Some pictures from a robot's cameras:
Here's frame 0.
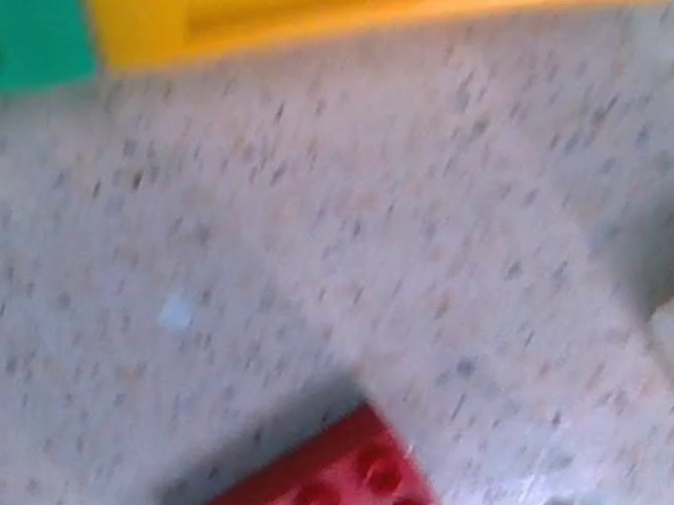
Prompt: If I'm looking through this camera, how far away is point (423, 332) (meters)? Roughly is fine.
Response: The depth is 0.20 m.

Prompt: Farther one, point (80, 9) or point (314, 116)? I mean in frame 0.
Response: point (314, 116)

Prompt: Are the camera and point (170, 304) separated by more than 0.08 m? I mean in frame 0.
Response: yes

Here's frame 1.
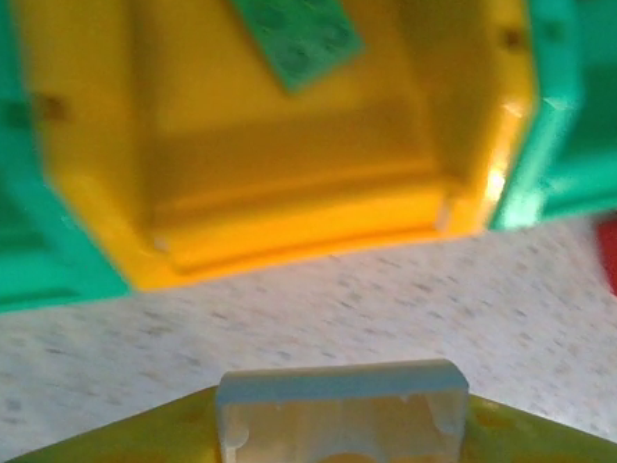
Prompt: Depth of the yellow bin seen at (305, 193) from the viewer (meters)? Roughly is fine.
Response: It's 0.18 m away.

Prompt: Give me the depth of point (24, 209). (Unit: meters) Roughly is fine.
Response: 0.14 m or so.

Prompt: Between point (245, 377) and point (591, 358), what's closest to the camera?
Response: Looks like point (245, 377).

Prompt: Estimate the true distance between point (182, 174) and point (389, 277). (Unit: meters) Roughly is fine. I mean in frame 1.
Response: Around 0.09 m, point to point.

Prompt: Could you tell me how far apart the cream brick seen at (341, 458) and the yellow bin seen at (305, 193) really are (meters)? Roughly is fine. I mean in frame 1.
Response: roughly 0.11 m

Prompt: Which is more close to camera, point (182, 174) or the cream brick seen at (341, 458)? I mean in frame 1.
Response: The cream brick seen at (341, 458) is closer.

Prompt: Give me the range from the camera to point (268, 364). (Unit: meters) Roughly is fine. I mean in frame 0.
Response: Depth: 0.19 m.

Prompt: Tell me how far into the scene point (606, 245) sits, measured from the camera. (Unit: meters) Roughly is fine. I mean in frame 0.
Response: Roughly 0.20 m.

